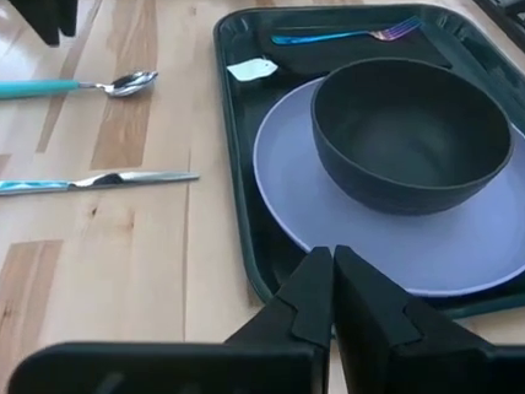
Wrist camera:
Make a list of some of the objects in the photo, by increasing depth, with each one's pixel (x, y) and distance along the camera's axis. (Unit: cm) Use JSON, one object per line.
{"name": "dark gray bowl", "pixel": [398, 136], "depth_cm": 35.3}
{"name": "white paper tag", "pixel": [253, 69], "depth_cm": 44.2}
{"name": "black cloth napkin", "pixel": [318, 58], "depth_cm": 48.8}
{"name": "blue fork", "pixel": [391, 33], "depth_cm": 53.9}

